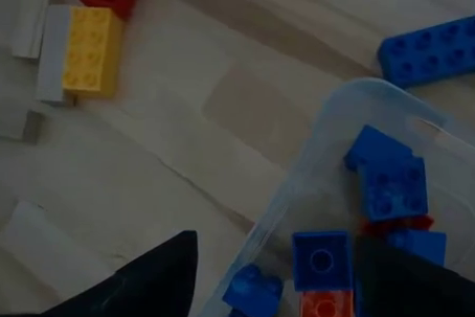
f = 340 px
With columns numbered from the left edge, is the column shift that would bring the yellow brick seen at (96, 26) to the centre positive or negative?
positive
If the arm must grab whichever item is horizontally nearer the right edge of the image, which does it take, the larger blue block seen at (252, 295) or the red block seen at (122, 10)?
the larger blue block
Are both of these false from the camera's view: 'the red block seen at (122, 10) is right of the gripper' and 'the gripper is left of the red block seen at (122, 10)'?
yes
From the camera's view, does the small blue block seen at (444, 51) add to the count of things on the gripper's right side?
yes
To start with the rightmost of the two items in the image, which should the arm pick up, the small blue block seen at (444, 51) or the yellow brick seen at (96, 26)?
the small blue block
